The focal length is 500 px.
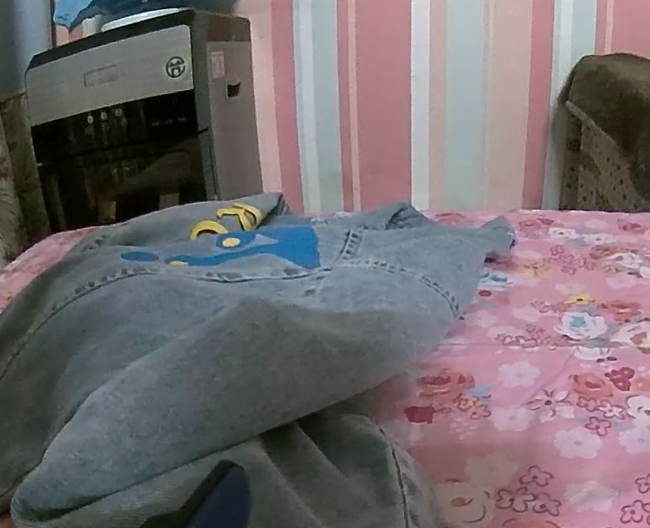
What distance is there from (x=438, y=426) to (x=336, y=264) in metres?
0.127

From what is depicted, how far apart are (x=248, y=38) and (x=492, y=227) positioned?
75.3cm

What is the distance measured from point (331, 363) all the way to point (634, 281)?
0.319m

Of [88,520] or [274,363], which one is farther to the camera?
[274,363]

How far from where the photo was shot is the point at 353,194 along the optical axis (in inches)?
42.72

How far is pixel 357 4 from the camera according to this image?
911mm

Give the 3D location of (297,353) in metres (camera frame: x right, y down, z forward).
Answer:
(-0.011, 0.035, 0.196)

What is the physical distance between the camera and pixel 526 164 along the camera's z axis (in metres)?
0.985

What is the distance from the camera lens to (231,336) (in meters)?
0.184

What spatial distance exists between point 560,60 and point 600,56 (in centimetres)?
8.8

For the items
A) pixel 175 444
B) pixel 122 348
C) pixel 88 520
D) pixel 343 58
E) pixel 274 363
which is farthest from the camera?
pixel 343 58

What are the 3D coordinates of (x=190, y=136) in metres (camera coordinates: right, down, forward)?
(-0.219, -0.200, 0.754)

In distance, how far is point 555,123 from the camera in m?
0.936

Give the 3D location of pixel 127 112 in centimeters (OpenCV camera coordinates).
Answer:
(-33.1, -24.5, 74.4)

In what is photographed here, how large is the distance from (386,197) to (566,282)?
0.701 m

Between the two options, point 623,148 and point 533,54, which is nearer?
point 623,148

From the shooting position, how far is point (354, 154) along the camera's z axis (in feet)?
3.439

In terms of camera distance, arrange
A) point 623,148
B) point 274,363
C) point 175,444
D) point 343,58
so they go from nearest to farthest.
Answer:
point 175,444
point 274,363
point 623,148
point 343,58

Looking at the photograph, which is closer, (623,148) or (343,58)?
(623,148)

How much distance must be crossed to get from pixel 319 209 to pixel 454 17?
502mm

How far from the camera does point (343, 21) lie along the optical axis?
0.931 metres

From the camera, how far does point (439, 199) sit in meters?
1.057

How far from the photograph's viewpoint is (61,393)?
23.9 centimetres
